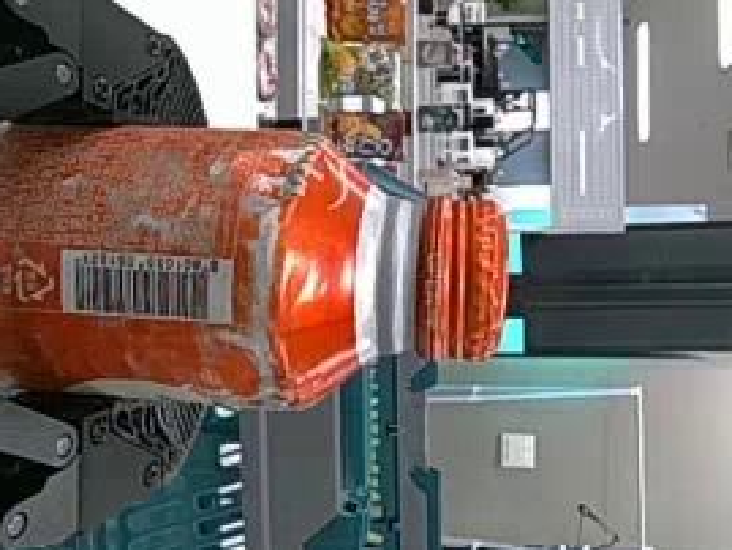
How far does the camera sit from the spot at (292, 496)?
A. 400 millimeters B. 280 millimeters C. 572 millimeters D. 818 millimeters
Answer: B
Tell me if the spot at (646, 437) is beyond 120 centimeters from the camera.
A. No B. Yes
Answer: B
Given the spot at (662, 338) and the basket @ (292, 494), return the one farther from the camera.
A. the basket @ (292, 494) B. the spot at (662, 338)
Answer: B
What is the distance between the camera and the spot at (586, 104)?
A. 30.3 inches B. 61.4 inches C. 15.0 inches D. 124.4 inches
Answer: B
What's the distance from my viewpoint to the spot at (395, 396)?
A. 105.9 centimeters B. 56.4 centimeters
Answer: B
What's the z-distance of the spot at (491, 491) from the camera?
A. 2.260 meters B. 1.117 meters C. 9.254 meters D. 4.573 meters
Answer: A
